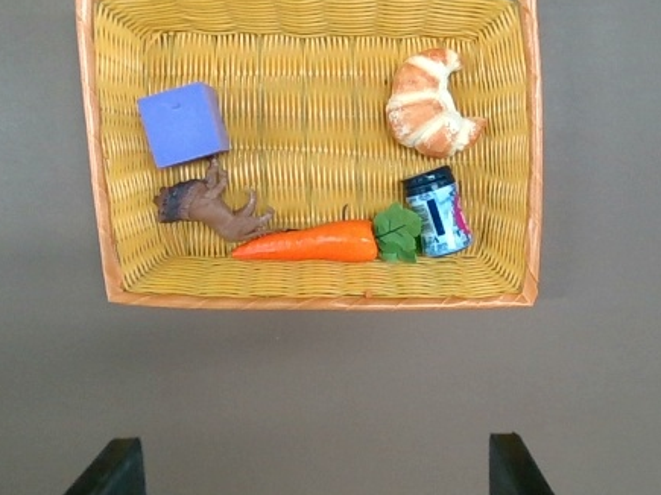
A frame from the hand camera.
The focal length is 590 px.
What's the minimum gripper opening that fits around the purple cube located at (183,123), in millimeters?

66 mm

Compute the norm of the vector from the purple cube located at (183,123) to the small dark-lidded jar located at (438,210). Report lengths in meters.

0.237 m

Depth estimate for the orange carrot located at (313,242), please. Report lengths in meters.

0.554 m

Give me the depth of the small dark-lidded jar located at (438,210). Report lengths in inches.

21.1 in

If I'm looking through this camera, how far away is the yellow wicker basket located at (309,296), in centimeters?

53.2 cm

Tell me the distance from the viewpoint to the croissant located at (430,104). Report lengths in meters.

0.522 m

